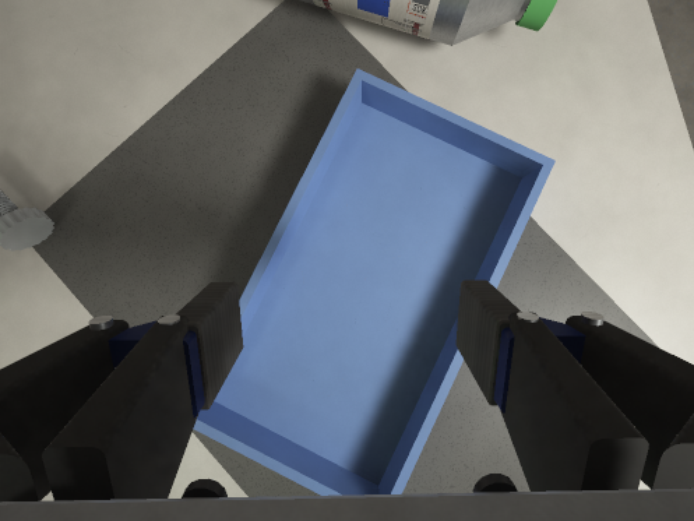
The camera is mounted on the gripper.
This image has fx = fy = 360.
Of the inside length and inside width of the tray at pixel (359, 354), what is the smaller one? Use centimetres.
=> 11.4 centimeters
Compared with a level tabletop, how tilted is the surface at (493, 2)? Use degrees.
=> 66°
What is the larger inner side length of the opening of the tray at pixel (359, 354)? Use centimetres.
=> 21.0 centimeters
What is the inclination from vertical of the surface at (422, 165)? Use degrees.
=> 90°
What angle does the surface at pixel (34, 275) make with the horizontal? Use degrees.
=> 0°
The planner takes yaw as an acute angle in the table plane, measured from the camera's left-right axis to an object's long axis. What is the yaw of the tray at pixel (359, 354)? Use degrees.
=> 64°
